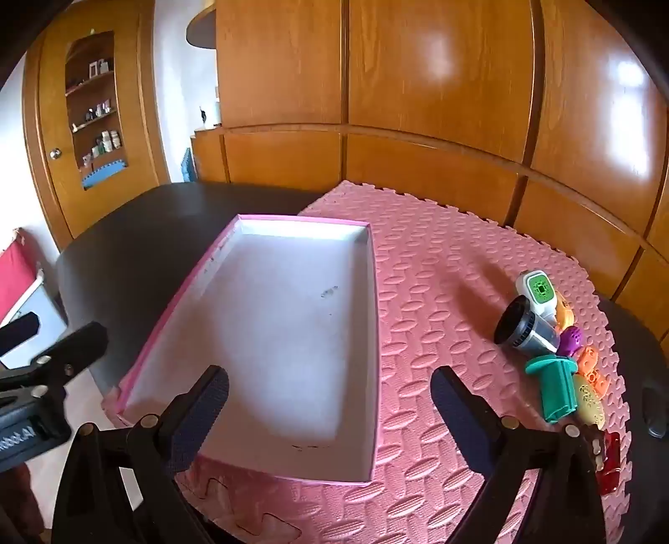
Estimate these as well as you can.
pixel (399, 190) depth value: 20 in
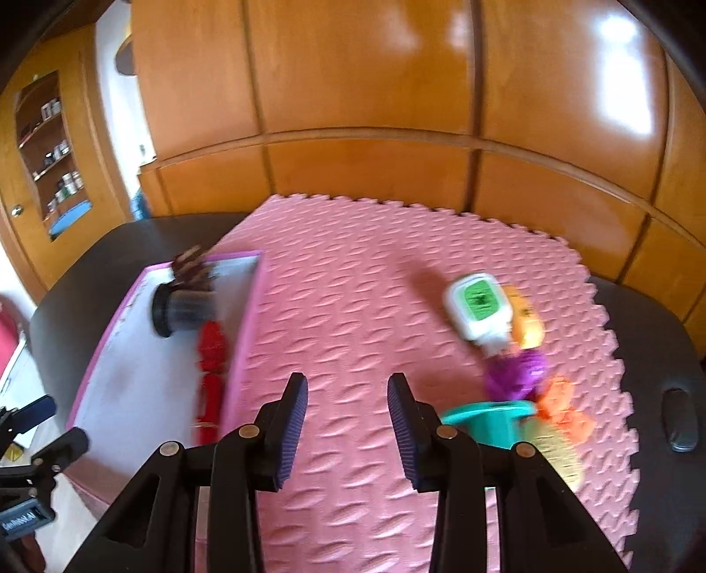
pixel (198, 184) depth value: 22 in
